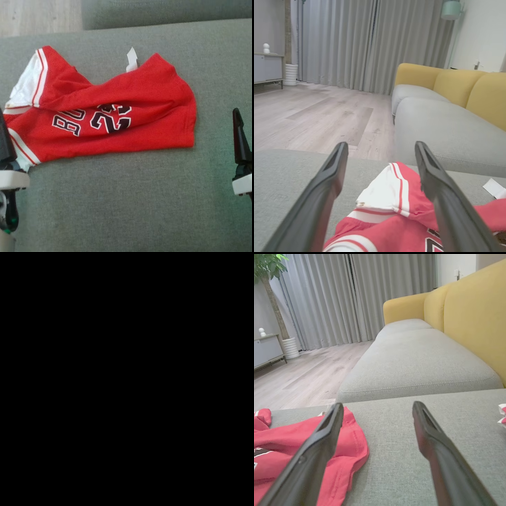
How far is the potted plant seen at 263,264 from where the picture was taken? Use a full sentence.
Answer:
Relative to the camera, the potted plant seen at 263,264 sits at a depth of 2.64 meters.
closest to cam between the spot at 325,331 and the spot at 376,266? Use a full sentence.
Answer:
Out of the spot at 325,331 and the spot at 376,266, closest to the camera is the spot at 376,266.
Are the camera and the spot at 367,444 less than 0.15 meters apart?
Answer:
no
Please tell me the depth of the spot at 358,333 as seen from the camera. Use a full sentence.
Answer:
The distance from the camera to the spot at 358,333 is 3.66 meters.
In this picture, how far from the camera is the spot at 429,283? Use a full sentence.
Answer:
The spot at 429,283 has a depth from the camera of 3.21 meters.
